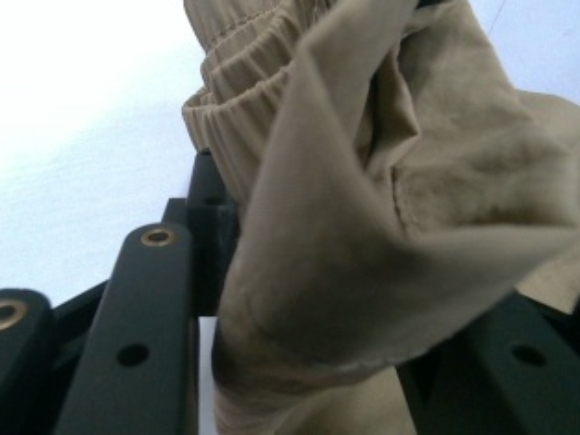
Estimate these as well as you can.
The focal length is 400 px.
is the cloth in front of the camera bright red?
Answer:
no, it's a tan or khaki color.
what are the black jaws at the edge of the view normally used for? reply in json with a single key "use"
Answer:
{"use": "gripping and holding objects"}
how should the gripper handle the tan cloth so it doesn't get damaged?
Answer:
pinch a thick fold gently and lift slowly so the seams don't get pulled or snagged.
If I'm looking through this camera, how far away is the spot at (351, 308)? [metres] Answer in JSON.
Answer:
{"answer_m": 0.063}
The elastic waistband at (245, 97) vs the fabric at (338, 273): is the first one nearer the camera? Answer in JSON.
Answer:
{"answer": false}
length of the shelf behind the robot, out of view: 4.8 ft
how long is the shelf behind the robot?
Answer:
4.8 ft
